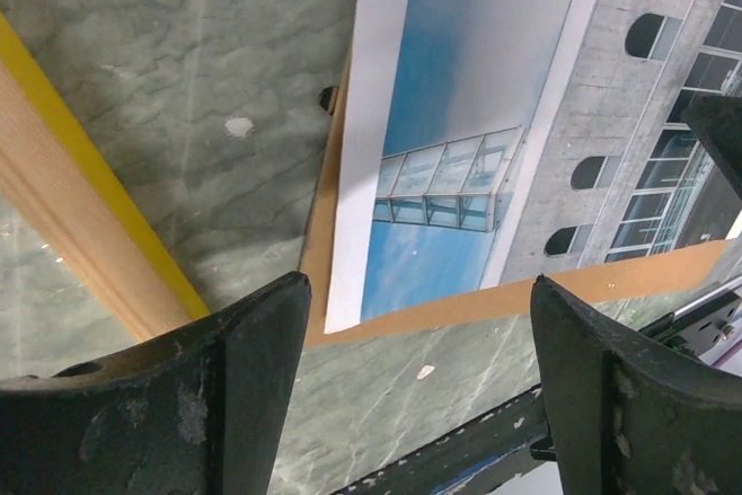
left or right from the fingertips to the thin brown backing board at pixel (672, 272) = Right
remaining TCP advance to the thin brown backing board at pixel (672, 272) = 4in
